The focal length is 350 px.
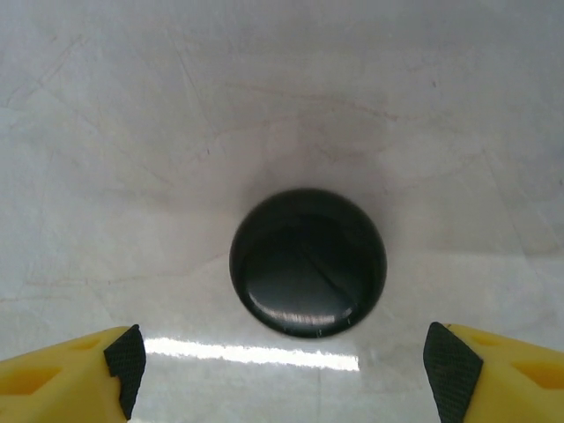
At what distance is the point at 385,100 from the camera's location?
10.6 centimetres

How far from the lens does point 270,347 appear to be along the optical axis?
0.438 ft

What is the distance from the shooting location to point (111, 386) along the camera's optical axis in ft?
0.253

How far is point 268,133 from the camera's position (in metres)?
0.114

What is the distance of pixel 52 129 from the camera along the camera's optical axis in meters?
0.126

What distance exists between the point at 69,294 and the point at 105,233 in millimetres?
35

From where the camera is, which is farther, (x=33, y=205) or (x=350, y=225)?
(x=33, y=205)

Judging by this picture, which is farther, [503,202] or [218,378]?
[218,378]

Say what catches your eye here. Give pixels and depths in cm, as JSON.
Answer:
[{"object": "black case", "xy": [309, 262], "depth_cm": 10.2}]

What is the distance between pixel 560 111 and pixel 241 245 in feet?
0.332

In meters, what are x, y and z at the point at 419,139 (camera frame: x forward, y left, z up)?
(0.107, -0.044, 0.023)

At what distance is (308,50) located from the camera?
106mm

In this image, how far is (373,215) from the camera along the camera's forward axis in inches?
4.52

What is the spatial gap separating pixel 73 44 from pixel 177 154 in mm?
51

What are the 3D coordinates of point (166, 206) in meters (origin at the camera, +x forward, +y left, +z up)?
(0.126, 0.041, 0.002)

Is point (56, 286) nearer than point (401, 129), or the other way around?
point (401, 129)

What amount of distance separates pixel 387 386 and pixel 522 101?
0.350 ft

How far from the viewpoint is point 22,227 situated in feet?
0.455
